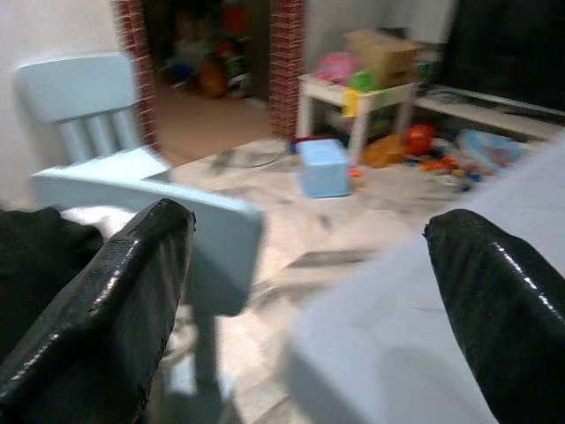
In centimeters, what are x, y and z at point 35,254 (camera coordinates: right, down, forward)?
(-18.3, 3.5, 26.6)

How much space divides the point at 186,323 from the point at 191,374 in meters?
0.260

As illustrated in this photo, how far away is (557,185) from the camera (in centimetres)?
33.4

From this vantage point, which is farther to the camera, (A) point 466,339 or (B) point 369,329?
(B) point 369,329

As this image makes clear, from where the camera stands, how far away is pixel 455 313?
0.286 feet

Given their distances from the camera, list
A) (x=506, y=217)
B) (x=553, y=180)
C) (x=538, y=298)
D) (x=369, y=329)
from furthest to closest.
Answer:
(x=553, y=180), (x=506, y=217), (x=369, y=329), (x=538, y=298)

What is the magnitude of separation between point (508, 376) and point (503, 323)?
1.0 centimetres

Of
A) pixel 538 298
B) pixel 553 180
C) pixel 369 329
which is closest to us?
pixel 538 298

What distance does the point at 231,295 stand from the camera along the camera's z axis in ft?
1.681

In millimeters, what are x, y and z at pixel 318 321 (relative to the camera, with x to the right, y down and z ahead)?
(19, 58, 181)

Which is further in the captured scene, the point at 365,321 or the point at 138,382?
the point at 365,321

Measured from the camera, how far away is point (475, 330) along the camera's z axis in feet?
0.257

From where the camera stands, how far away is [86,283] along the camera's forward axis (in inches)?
2.43

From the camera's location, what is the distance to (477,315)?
0.077 meters

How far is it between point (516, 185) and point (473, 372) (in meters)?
0.310

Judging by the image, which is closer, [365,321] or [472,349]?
[472,349]

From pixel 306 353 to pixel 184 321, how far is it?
0.319 meters

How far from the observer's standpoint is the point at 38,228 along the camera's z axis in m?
0.286

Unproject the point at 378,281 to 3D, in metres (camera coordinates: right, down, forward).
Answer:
(0.057, 0.043, 0.207)

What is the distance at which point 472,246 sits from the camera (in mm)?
79

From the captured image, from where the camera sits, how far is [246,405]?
34.94 inches

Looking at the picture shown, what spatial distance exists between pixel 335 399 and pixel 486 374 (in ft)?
0.336
